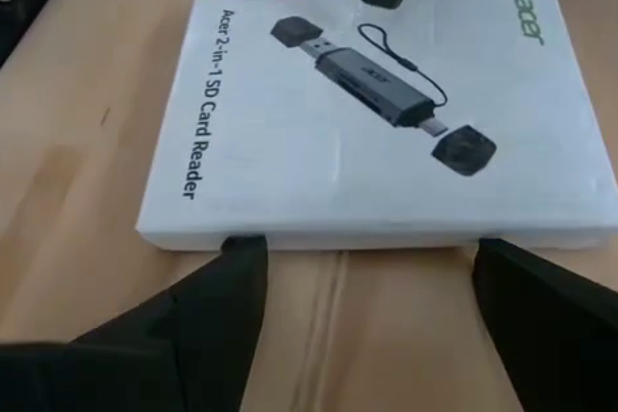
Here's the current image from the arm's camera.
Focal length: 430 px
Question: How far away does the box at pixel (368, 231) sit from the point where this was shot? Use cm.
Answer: 10cm

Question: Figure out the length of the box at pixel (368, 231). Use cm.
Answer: 12cm

